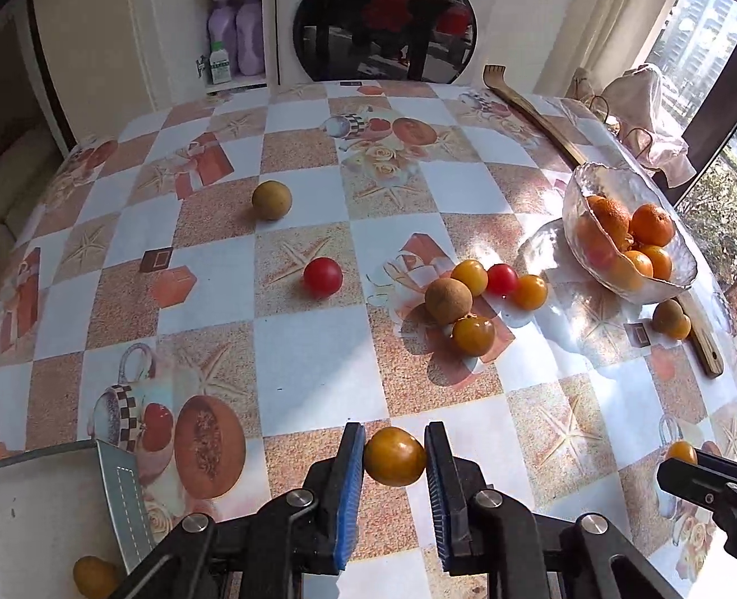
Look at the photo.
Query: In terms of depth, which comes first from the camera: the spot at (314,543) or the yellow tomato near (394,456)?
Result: The spot at (314,543)
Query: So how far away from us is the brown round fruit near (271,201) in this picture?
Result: 21.5 cm
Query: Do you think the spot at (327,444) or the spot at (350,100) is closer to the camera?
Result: The spot at (327,444)
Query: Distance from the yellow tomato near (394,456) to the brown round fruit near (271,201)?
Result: 17.6 cm
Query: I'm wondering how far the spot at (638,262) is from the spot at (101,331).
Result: 37.1 cm
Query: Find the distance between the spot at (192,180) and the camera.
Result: 25.6 cm
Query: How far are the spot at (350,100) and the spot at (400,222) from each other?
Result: 19.8 cm
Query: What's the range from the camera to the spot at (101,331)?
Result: 18.0 cm
